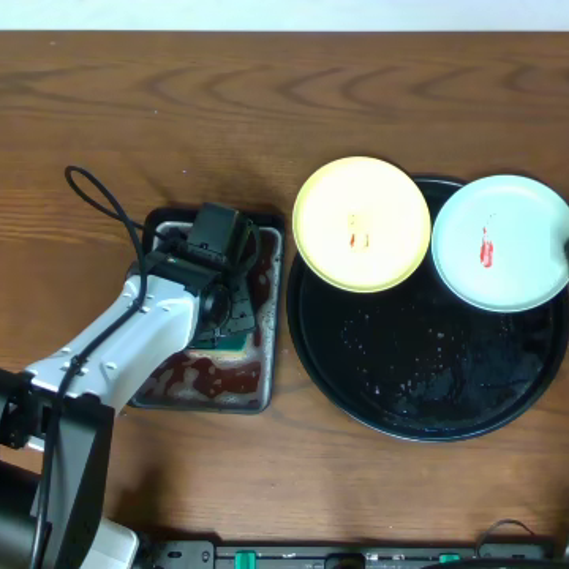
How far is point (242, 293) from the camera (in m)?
0.819
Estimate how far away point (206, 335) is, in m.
0.817
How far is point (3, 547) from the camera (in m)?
0.448
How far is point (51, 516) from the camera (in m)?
0.443
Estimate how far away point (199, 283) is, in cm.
62.9
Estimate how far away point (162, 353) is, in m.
0.589
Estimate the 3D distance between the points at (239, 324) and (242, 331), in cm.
0.8
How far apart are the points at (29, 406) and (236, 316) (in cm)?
35.4
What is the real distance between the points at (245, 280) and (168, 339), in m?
0.240
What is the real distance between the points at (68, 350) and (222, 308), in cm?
19.3
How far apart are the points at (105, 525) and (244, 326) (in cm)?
28.0
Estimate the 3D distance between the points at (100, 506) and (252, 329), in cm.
34.6
